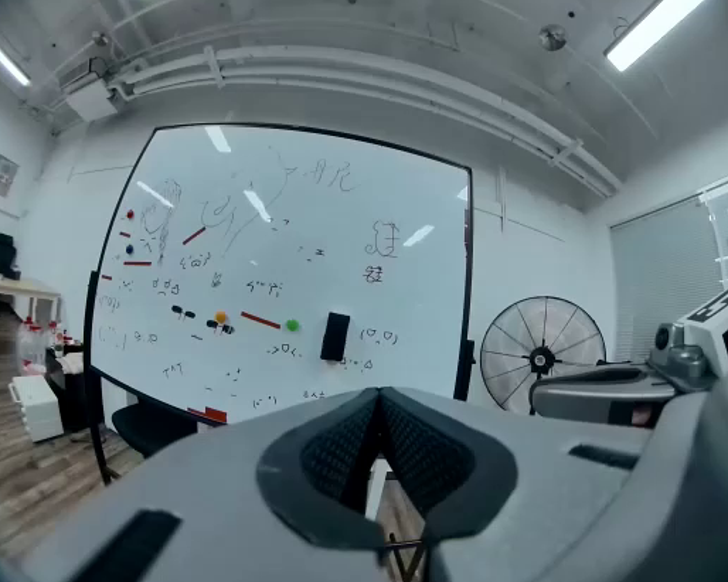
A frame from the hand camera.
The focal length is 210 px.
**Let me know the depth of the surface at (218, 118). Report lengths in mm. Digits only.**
1423

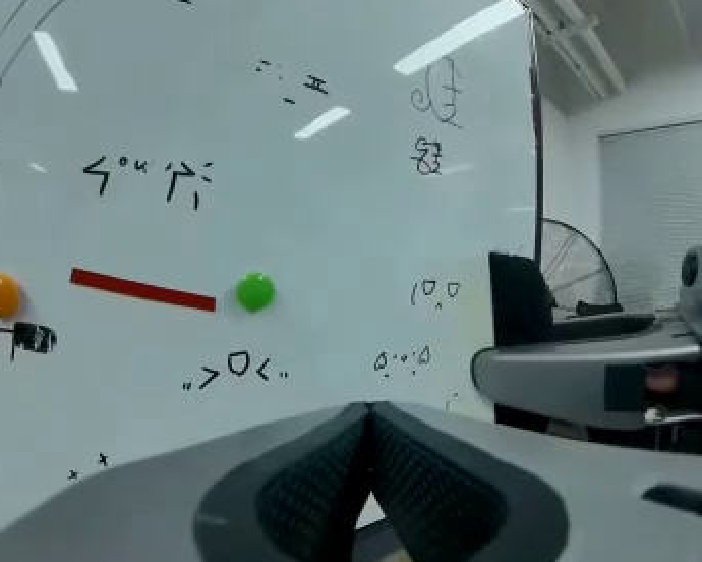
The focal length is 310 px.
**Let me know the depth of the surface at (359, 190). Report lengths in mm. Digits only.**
283

